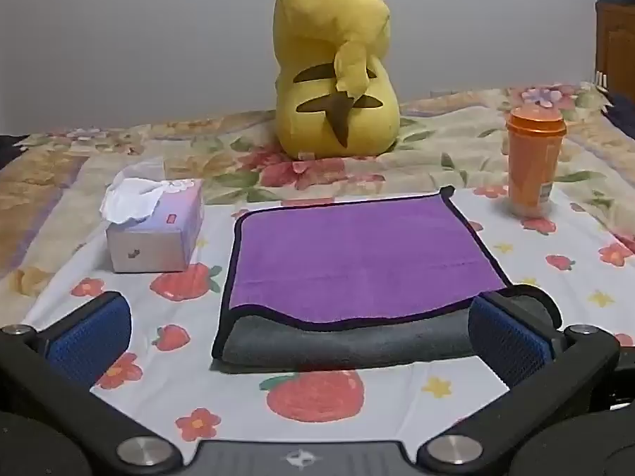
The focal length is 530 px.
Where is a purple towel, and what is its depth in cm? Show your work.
Location: (375, 261)
Endpoints: (228, 276), (485, 250)
Apparent size = sqrt((485 - 228)^2 + (276 - 250)^2) = 258 px
Actual size: about 29.5 cm
Distance = focal length * actual size / apparent size = 530 * 29.5 / 258 = 60.6 cm
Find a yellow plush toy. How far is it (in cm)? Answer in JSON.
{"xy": [335, 102], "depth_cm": 90.1}
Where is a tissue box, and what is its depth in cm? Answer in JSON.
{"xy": [159, 242], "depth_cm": 57.0}
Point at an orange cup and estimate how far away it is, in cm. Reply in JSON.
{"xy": [535, 127], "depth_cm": 61.8}
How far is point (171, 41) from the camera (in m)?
1.87
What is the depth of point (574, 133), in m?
1.03
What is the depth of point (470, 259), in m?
0.57
